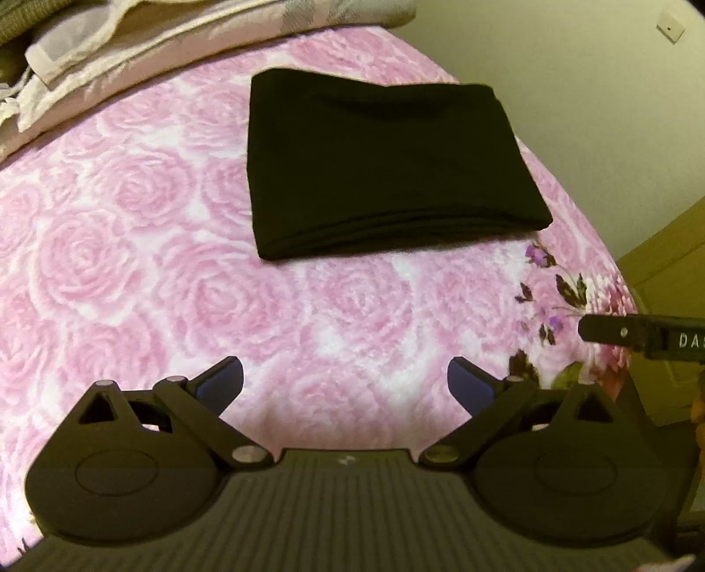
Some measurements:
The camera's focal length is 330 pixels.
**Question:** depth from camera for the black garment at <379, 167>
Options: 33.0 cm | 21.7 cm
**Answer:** 33.0 cm

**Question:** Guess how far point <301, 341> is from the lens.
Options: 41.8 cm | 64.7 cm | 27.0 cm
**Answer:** 27.0 cm

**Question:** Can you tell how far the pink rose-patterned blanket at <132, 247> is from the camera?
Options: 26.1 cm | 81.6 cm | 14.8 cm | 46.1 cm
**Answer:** 26.1 cm

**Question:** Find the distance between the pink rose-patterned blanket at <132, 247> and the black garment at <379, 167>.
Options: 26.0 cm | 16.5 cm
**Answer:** 26.0 cm

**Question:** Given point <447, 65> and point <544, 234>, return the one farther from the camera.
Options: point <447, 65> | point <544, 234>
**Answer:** point <447, 65>

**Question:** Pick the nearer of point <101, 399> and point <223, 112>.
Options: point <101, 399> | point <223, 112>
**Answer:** point <101, 399>

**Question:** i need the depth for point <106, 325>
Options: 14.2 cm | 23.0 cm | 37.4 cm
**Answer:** 23.0 cm

